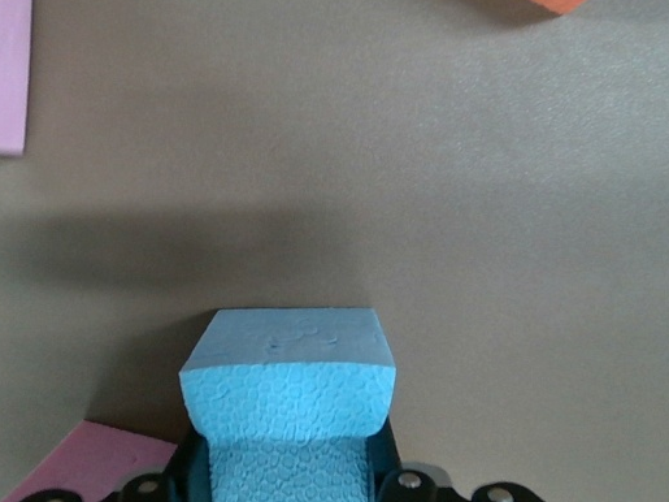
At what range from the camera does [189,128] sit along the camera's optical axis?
0.609 ft

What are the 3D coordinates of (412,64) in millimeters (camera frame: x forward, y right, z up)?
(181, 28, 67)

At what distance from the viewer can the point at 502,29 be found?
17.9 centimetres

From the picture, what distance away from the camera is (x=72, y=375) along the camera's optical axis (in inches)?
7.98

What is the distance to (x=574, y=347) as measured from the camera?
0.643 ft

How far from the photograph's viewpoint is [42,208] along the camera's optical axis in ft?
0.630

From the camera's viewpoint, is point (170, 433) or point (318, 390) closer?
point (318, 390)

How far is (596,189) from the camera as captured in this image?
187 mm

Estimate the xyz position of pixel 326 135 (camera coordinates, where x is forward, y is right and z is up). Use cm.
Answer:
(18.5, -0.3, 4.2)

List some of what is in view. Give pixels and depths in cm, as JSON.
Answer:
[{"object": "light blue block", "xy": [289, 422], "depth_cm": 13.2}]

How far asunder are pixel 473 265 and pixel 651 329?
0.074 meters

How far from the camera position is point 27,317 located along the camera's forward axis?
0.199m

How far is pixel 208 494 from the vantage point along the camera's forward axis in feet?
0.447

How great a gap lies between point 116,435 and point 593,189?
0.209 metres

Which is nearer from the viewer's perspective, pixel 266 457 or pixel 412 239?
pixel 266 457

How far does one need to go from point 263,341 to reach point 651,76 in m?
0.164

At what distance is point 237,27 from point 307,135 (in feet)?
0.151
